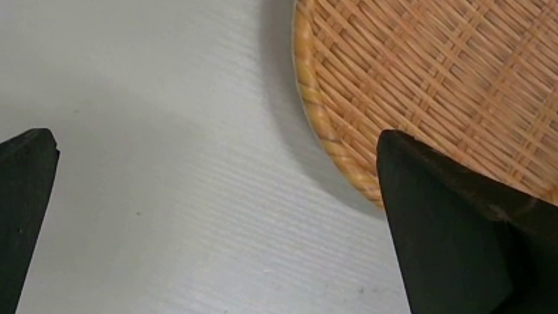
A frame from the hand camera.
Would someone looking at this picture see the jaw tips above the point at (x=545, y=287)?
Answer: yes
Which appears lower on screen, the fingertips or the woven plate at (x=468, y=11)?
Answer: the fingertips
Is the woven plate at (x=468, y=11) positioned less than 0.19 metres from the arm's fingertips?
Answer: yes
